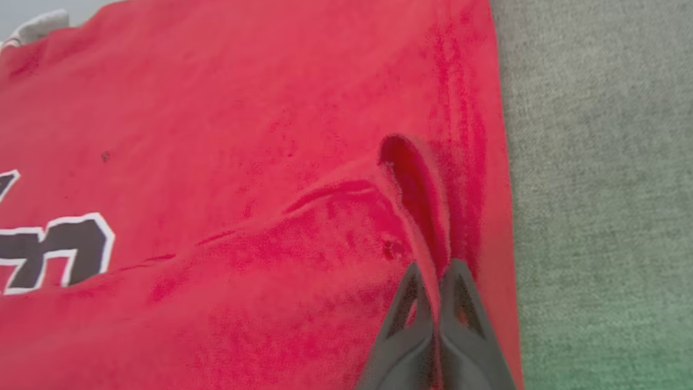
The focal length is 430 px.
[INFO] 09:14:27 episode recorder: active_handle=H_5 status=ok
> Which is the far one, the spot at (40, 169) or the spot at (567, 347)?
It's the spot at (40, 169).
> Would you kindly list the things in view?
In view are a red cloth item with dark, white-edged markings, a pair of dark gripper fingers, a greyish-green textured surface, and a bit of something white at the top left corner.
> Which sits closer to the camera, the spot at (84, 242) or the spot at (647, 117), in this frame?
Looks like the spot at (647, 117).
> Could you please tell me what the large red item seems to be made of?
It seems to be made of soft fabric.
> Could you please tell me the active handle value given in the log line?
The active handle value in the log line is H_5.
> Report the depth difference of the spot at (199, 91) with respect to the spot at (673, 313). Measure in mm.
99mm more distance.
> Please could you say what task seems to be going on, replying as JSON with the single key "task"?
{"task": "gripping and handling a piece of cloth, possibly to fold it"}
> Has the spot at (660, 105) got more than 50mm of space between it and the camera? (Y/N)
Y
